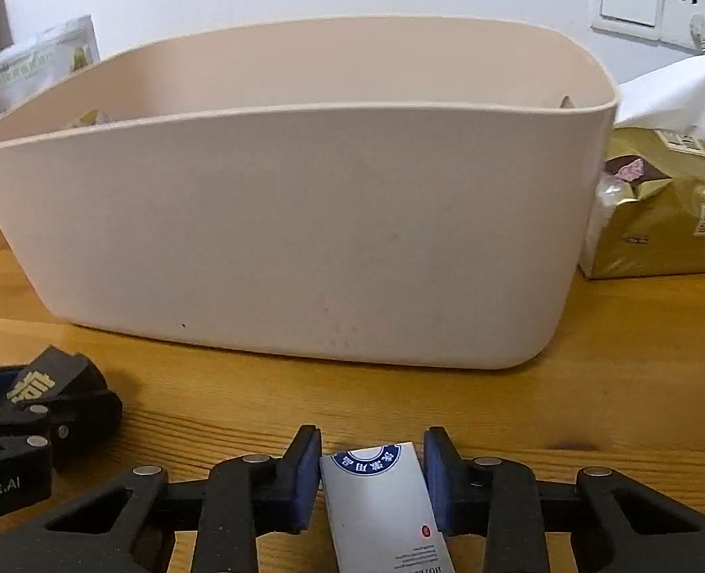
### Camera distance of the spot at (93, 194) in m? Answer in a sentence.
The estimated depth of the spot at (93, 194) from the camera is 0.161 meters.

### distance the spot at (79, 265) and the spot at (566, 235)
Give it in m. Answer in a sentence.
Taking depth into account, the spot at (79, 265) and the spot at (566, 235) are 0.192 meters apart.

### Can you tell me whether the spot at (566, 235) or the spot at (304, 376) is closer to the camera? Answer in a sentence.
The spot at (566, 235) and the spot at (304, 376) differ in depth, and the closer of them is the spot at (566, 235).

### Report the point-to-point distance between the spot at (83, 471) and the spot at (93, 194). Give it in m. Reply in plain English.
Straight-line distance, the spot at (83, 471) to the spot at (93, 194): 0.111 meters.

### whats closer to the camera the spot at (83, 471) or the spot at (643, 343)
Answer in a sentence.
Measured from the camera, the closer of the spot at (83, 471) and the spot at (643, 343) is the spot at (83, 471).

### Would you say the spot at (79, 265) lies more than 0.097 meters from where the camera is? Yes or no?
Yes

### How far is the spot at (372, 364) from where the picture was taken in m? Answer in a sentence.
Seen from the camera, the spot at (372, 364) lies at a depth of 0.211 meters.

